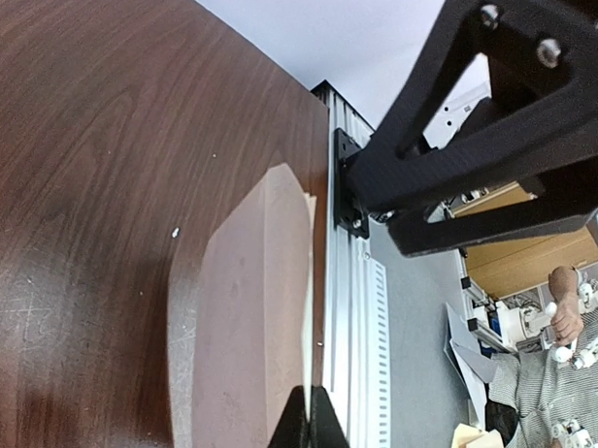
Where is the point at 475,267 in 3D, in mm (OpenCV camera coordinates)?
(1440, 349, 2395)

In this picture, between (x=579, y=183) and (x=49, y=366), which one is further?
(x=49, y=366)

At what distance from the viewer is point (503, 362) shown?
787mm

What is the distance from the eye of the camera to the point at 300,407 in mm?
77

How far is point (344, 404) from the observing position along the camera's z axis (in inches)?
12.28

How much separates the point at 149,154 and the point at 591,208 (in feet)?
0.991

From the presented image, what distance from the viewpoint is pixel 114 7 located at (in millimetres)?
286

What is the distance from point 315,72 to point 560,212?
572 mm

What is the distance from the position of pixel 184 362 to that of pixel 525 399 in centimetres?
96.5

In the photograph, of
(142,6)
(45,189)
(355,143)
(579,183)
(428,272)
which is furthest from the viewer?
(428,272)

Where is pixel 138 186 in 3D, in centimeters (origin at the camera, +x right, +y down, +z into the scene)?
(-13.2, -3.1, 24.7)

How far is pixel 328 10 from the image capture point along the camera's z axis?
1.542 ft

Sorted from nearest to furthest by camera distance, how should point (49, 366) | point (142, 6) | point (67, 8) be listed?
point (49, 366), point (67, 8), point (142, 6)

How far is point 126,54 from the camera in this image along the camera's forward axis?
0.281m

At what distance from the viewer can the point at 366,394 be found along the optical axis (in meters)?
0.341

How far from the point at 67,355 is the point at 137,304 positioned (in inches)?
2.52

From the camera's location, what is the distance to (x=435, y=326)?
1.769ft

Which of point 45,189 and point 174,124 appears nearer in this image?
point 45,189

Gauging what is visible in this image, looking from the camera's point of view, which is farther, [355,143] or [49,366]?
[355,143]

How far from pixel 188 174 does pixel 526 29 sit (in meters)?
0.281

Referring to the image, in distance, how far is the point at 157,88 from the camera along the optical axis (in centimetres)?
29.7

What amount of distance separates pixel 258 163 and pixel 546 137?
333 millimetres

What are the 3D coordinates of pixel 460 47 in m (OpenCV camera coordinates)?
(0.045, -0.050, 0.075)
